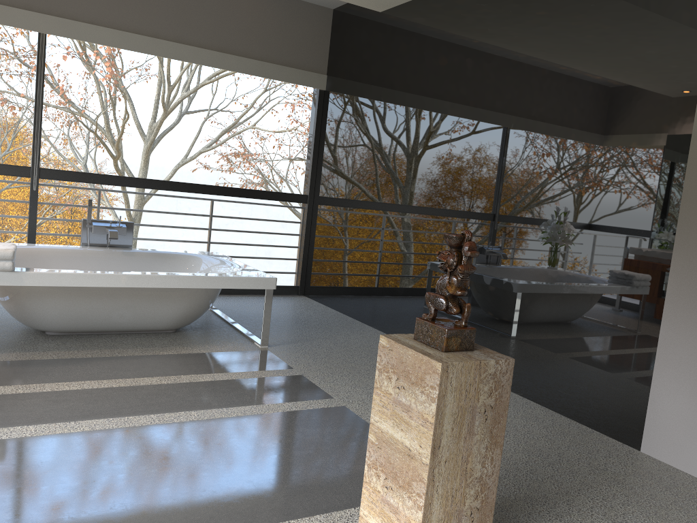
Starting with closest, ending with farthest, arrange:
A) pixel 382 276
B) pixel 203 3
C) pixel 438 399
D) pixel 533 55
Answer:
pixel 438 399, pixel 533 55, pixel 382 276, pixel 203 3

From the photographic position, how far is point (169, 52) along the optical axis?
17.9ft

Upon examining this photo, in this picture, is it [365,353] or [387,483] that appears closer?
[387,483]

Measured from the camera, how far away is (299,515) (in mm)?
2140

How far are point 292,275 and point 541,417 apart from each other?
5373 millimetres

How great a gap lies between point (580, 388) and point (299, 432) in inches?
64.6

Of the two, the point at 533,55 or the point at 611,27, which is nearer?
the point at 611,27

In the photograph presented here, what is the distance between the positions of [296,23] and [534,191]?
3407 mm

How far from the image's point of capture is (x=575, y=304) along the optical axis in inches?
137

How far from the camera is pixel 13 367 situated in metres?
3.33

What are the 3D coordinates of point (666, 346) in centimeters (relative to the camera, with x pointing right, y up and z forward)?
(157, -45, 299)

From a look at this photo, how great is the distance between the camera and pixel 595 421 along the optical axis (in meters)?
3.32

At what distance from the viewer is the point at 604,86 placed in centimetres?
336

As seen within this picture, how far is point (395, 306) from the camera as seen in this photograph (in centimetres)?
503

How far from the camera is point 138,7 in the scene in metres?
5.29

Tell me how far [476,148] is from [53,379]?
3027 millimetres

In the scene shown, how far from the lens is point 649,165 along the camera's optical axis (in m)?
3.11

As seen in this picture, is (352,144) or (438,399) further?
(352,144)

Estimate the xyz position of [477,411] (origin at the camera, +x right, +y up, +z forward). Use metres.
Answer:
(0.39, -0.47, 1.81)

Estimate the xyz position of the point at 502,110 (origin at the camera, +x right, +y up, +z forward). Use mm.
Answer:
(1031, 968, 4036)

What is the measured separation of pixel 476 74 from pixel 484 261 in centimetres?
133

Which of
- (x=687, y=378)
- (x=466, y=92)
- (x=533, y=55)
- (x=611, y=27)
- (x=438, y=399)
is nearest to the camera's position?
(x=438, y=399)

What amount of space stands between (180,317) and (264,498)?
7.50ft
